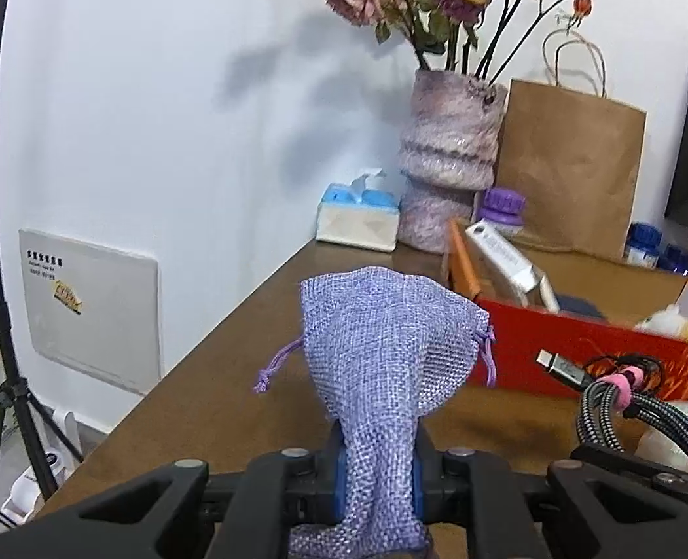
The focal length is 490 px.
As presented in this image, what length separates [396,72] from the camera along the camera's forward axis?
2.250 feet

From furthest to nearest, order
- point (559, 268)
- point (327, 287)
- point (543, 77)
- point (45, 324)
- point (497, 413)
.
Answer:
point (45, 324)
point (543, 77)
point (559, 268)
point (497, 413)
point (327, 287)

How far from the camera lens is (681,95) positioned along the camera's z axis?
575 millimetres

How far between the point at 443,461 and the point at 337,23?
2.376 ft

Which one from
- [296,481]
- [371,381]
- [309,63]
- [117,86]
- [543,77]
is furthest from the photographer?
[117,86]

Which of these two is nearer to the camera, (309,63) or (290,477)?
(290,477)

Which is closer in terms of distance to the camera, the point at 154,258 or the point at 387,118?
the point at 387,118

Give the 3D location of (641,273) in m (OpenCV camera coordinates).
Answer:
(0.356, -0.012, 0.510)

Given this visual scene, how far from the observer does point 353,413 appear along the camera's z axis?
0.127 meters

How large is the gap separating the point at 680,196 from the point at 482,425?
54.5cm

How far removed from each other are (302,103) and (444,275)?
387mm

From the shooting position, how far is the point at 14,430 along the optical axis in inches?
41.16

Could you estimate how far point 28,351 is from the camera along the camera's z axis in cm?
108.1

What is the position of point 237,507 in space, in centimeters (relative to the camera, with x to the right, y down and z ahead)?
(-1.9, 3.8, 7.5)

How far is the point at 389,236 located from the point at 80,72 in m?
0.708

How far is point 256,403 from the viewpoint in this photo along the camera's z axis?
11.61 inches

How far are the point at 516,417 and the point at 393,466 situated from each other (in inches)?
9.06

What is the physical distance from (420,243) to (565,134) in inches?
9.86

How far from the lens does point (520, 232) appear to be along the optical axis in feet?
1.980

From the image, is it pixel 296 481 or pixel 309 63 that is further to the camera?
pixel 309 63

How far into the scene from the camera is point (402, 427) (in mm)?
121

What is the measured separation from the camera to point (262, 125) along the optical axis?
76.0cm

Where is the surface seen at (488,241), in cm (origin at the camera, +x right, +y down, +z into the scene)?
(12.9, -3.6, 42.8)
